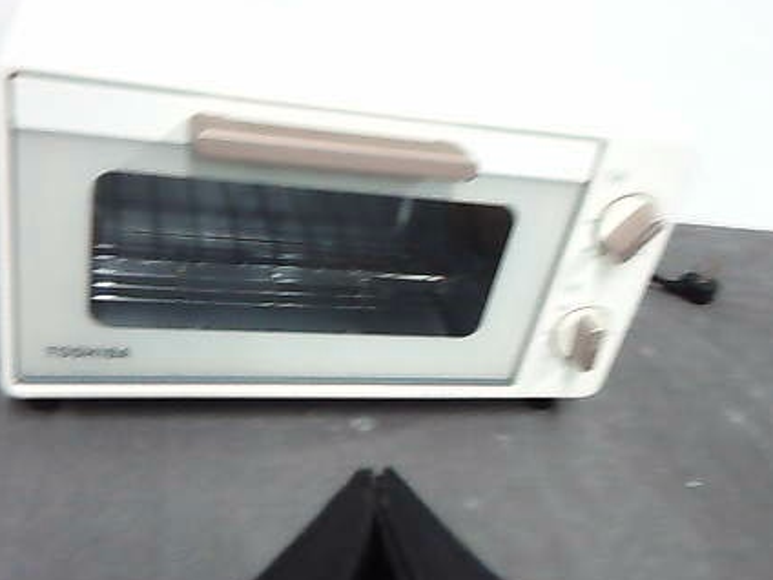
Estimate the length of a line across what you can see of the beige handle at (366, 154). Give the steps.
Actual size ≈ 13.1 cm
Opposite edges: (192, 134), (477, 168)
Size in pixels = √((477 − 192)² + (168 − 134)²) = 287 px
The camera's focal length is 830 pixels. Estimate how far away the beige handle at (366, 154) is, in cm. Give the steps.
Depth = focal length × actual size ÷ size in pixels = 830 × 13.1 ÷ 287 = 37.9 cm
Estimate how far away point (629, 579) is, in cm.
45.0
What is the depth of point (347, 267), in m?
0.45
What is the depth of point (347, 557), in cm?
9.9
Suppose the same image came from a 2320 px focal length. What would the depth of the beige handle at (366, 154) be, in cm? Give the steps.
Depth = focal length × actual size ÷ size in pixels = 2320 × 13.1 ÷ 287 = 105.9 cm
